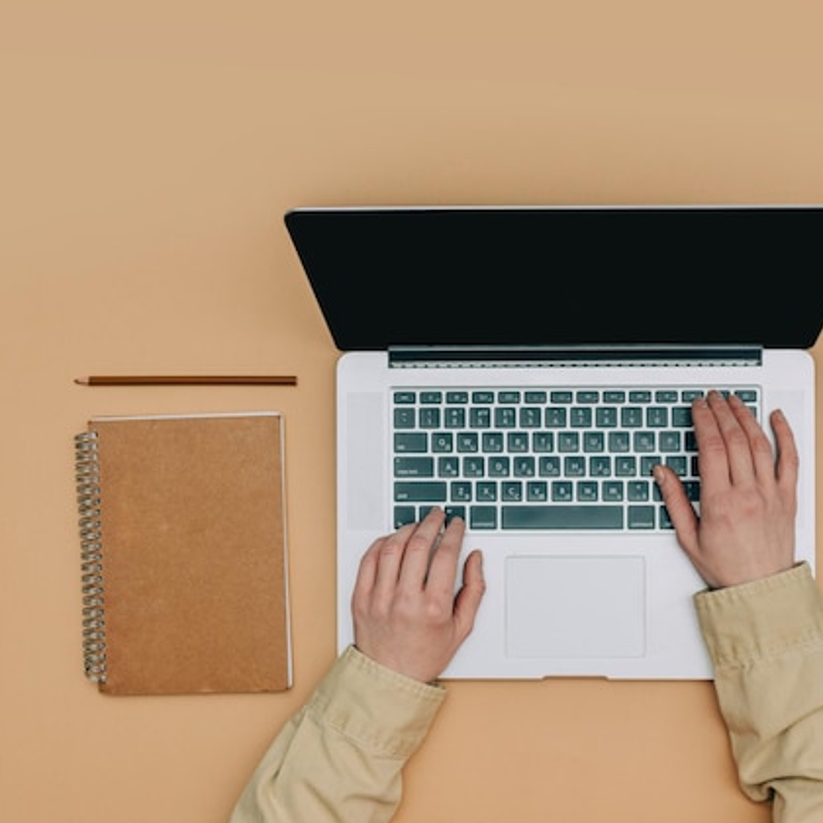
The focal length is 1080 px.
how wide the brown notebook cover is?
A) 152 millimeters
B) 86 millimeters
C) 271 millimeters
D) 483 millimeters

A

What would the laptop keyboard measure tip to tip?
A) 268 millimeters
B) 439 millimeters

A

